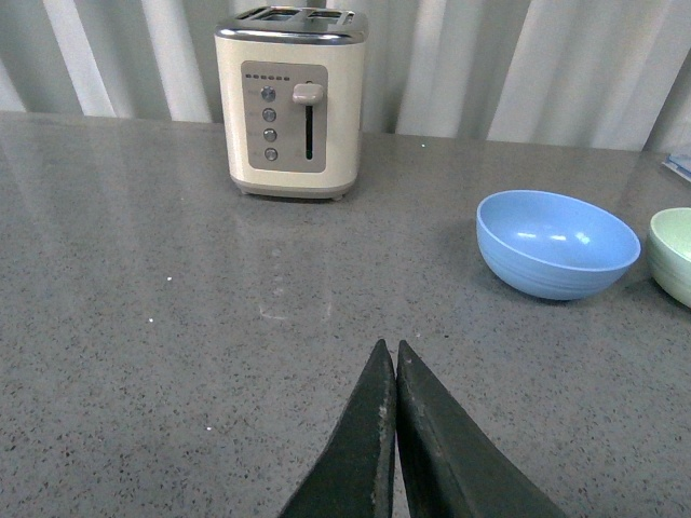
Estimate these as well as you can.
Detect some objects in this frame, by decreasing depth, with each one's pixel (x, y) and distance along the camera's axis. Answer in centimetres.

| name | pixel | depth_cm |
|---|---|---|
| white curtain | [604, 73] | 67.0 |
| blue bowl | [542, 244] | 41.8 |
| cream toaster | [290, 78] | 41.2 |
| light green bowl | [668, 254] | 35.3 |

